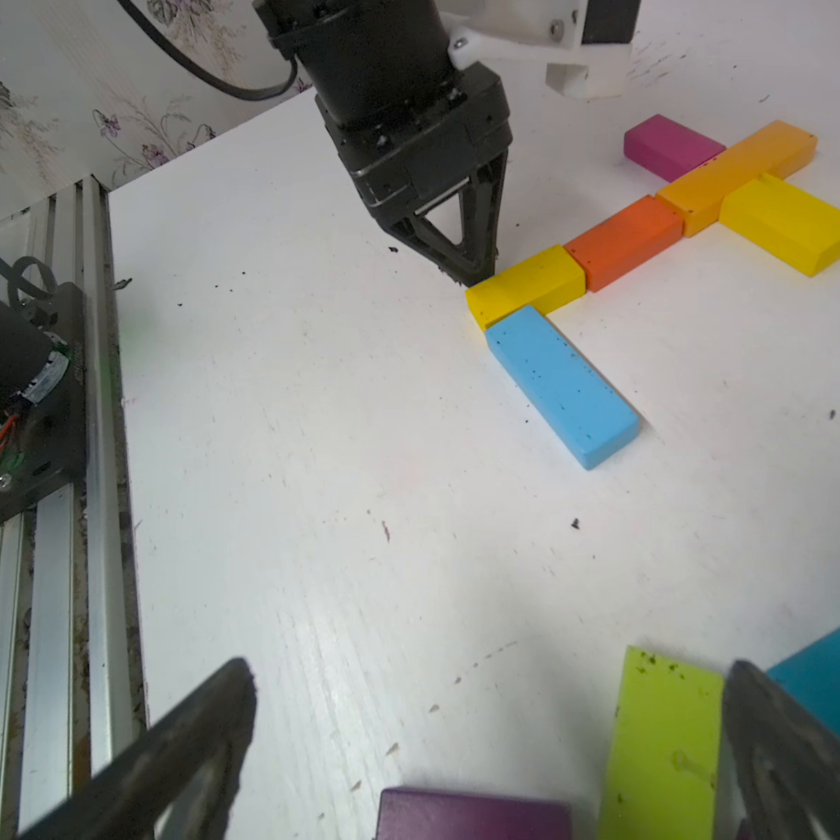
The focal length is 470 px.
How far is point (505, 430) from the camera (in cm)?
22.7
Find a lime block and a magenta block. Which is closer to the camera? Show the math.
Lime block: at (663, 734), depth ≈ 14.1 cm
Magenta block: at (670, 145), depth ≈ 29.4 cm
Depths: 14.1 < 29.4
Closer to the camera: lime block
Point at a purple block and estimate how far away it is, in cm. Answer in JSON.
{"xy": [474, 814], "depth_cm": 14.2}
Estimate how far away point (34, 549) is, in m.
0.259
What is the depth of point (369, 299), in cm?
29.9
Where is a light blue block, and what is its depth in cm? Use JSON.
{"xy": [561, 385], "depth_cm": 21.7}
